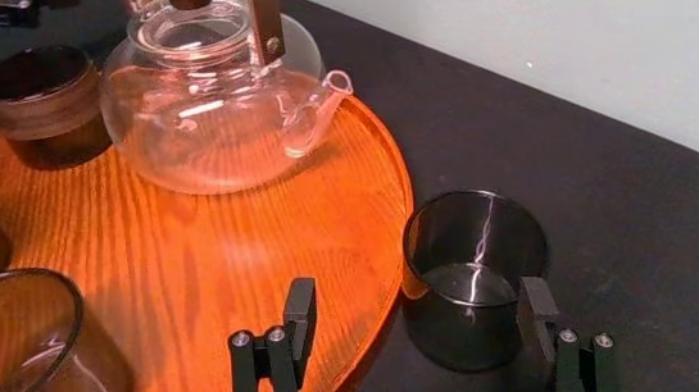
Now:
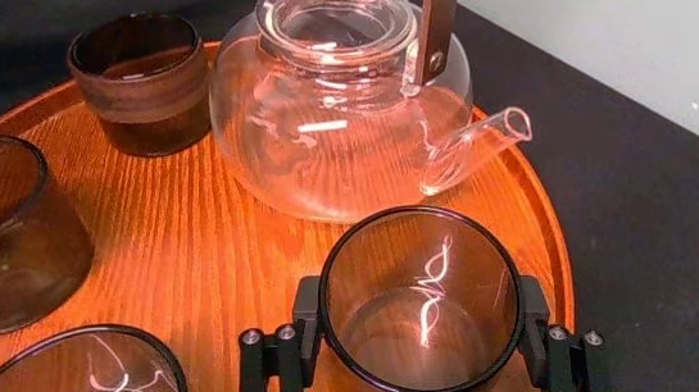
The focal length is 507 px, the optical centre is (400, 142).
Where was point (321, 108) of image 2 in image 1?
[195, 96]
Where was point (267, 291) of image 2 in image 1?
[168, 253]
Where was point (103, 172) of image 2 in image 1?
[17, 186]
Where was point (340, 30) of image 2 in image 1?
[203, 34]
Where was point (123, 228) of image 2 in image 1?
[39, 227]
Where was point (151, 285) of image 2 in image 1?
[67, 264]
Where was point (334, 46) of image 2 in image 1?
[196, 45]
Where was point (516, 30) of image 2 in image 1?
[386, 26]
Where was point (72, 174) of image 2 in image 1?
out of view
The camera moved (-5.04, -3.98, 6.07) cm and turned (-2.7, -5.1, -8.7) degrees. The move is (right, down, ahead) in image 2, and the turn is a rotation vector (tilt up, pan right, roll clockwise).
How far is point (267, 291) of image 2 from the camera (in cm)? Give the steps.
Same point in image 1: (168, 253)
Lens distortion: small
With the camera's turn undone = (168, 253) rotated by (2.7, 5.1, 8.7) degrees = (210, 193)
Disparity in y = 193 − 291 = -98 px
Pixels from centre = 193 − 142 = 51 px
Depth = (focal length × move down − pixels from centre × move ahead) / disparity = (507 × (-3.98) − 51 × 6.07) / (-98) = (-2017.86 − 309.57) / (-98) = -2327.43 / (-98) = 23.7 cm
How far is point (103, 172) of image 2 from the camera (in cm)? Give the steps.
Same point in image 1: (17, 186)
Lens distortion: small
With the camera's turn undone = (17, 186) rotated by (2.7, 5.1, 8.7) degrees = (83, 109)
Disparity in y = 109 − 172 = -63 px
Pixels from centre = 109 − 142 = -33 px
Depth = (focal length × move down − pixels from centre × move ahead) / disparity = (507 × (-3.98) − (-33) × 6.07) / (-63) = (-2017.86 − (-200.31)) / (-63) = -1817.55 / (-63) = 28.8 cm
